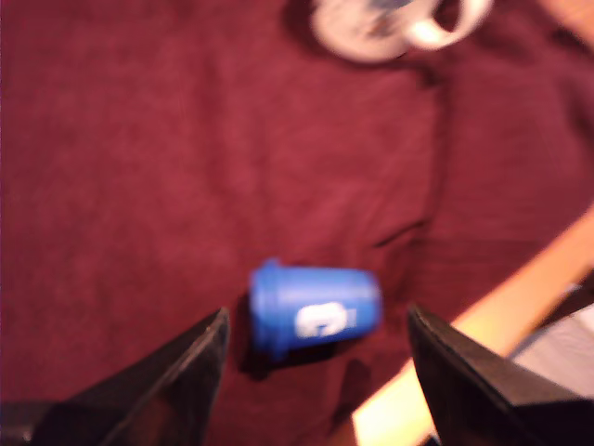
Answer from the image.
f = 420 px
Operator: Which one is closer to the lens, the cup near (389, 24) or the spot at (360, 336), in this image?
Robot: The spot at (360, 336).
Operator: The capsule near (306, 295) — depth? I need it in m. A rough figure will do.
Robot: 0.14m.
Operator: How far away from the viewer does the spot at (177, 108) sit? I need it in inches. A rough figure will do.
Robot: 9in.
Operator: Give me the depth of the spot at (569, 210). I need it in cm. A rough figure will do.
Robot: 21cm.
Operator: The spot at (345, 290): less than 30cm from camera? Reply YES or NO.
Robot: YES.
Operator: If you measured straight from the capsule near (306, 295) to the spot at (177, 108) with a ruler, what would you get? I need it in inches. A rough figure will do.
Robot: 5in.
